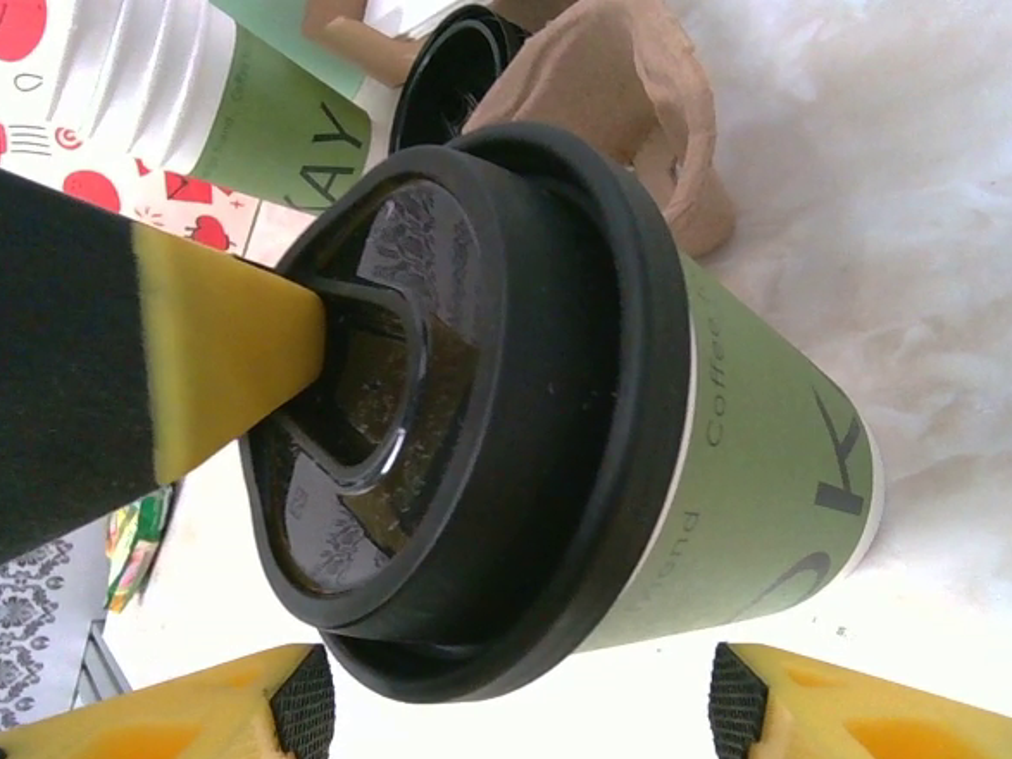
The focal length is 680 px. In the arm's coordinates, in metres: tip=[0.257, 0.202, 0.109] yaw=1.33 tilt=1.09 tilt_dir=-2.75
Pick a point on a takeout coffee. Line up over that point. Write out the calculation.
Takeout coffee: at (537, 432)
Where the gripper would land: (523, 677)
Gap right in the picture ≈ 0.023 m
Gap up in the picture ≈ 0.026 m
Picture right, in the arm's axes = (cos(yaw), sin(yaw)) = (cos(1.33), sin(1.33)) = (0.238, 0.971)
Picture up, in the arm's axes = (-sin(yaw), cos(yaw)) = (-0.971, 0.238)
Move = gap right × picture right + gap up × picture up = 0.023 × (0.238, 0.971) + 0.026 × (-0.971, 0.238) = (-0.020, 0.029) m
Goal = tip + move = (0.257, 0.202) + (-0.020, 0.029) = (0.237, 0.231) m
Distance to move = √((-0.020)² + 0.029²) = 0.035 m
Lined up to begin with (within 0.02 m)? 0.035 ≥ 0.02, so no
